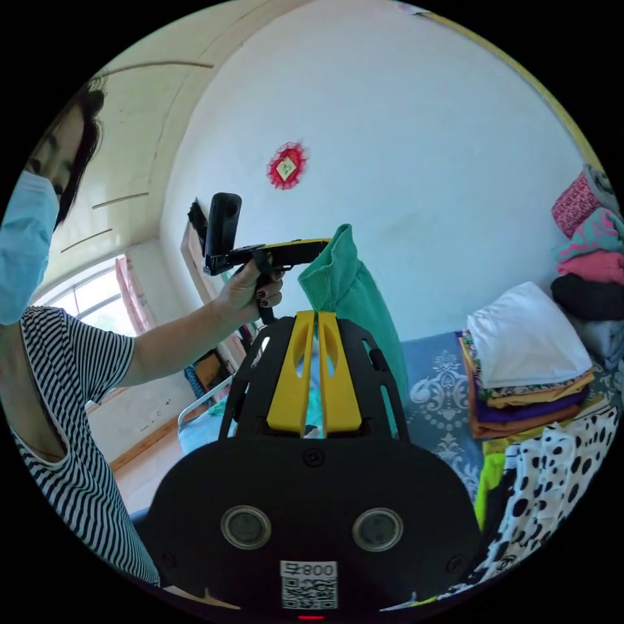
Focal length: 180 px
| depth at the bed at (441, 390) | 25.5 in |
| sensor-to-spot at (383, 249) distance | 41.7 in |
| measured depth of the spot at (354, 167) | 36.8 in |
